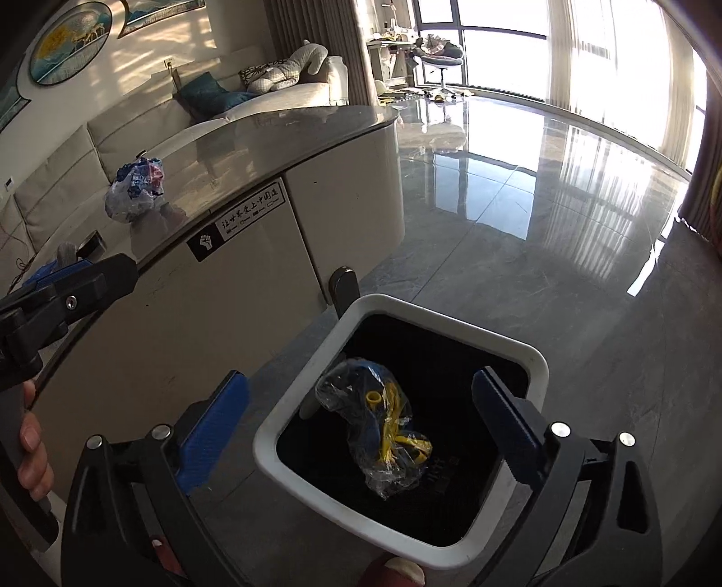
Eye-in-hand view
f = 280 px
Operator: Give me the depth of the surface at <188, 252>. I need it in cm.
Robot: 23.1 centimetres.
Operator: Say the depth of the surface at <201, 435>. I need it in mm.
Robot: 68 millimetres.
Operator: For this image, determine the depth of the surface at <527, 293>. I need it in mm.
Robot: 590 millimetres.
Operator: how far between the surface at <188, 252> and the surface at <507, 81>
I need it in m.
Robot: 3.740 metres.
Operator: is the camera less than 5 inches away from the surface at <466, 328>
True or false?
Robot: False.
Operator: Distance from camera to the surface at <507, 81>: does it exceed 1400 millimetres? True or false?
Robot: True.
